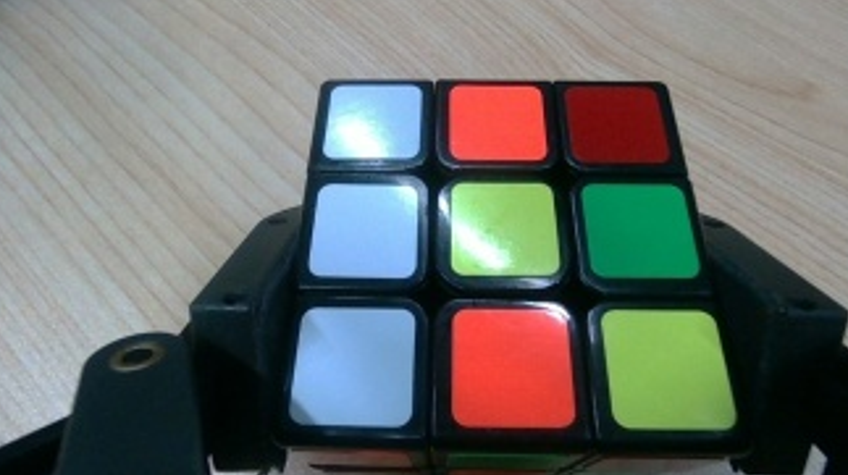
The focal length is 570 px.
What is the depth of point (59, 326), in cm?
13.1
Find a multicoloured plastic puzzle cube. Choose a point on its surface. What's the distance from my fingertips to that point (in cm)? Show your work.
Where the fingertips would meet: pixel (474, 266), depth ≈ 11.2 cm
Multicoloured plastic puzzle cube: pixel (510, 347), depth ≈ 6.6 cm
Forward = object depth - fingertip depth = 6.6 - 11.2 = -4.6 cm
Right of the fingertips ≈ 0.1 cm
Down from the fingertips ≈ 0.6 cm
Total distance = √(forward² + right² + down²) = √((-4.6)² + 0.1² + 0.6²) = 4.6 cm
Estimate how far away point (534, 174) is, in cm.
7.7
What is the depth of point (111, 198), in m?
0.148
